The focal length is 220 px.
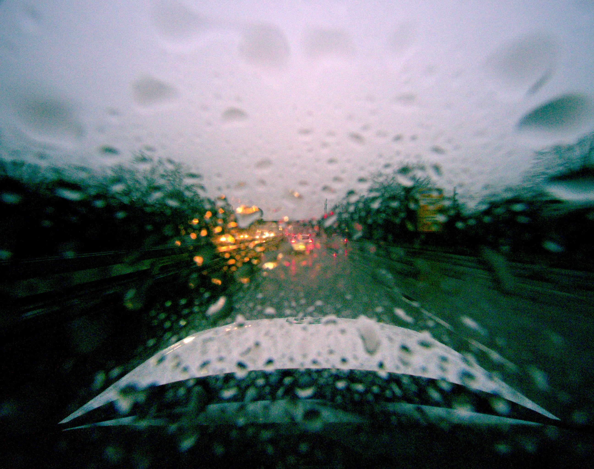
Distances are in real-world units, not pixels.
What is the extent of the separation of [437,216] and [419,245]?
375 centimetres

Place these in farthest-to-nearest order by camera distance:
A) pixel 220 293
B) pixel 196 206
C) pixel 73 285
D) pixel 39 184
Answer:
pixel 196 206 > pixel 39 184 > pixel 220 293 > pixel 73 285

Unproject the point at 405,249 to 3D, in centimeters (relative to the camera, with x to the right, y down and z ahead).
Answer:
(1031, 162, 2207)

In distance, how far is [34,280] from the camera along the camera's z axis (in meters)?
2.41

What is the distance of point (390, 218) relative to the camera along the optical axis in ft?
74.0

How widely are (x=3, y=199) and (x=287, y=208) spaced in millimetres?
38887

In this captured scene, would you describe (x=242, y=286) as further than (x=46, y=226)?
No

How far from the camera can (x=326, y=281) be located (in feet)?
23.6

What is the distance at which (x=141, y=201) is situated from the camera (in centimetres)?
2897

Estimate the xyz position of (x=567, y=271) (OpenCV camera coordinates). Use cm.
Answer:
(986, 141, 824)

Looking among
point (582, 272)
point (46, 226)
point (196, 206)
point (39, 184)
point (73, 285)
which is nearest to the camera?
point (73, 285)

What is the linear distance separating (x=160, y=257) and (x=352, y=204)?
1879 inches

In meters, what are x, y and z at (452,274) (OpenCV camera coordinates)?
(14.09, 3.81, 20.64)

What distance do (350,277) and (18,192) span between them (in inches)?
1143

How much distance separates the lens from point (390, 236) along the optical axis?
22580mm

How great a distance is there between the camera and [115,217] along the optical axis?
23787mm

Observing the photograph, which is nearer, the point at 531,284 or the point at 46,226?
the point at 531,284

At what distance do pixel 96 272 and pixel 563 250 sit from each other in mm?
21512

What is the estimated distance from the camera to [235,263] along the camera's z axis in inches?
430

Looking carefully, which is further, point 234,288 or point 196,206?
point 196,206

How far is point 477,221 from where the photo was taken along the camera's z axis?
20.3 meters

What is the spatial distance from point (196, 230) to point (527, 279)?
4635cm

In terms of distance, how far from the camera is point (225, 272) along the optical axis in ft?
26.9
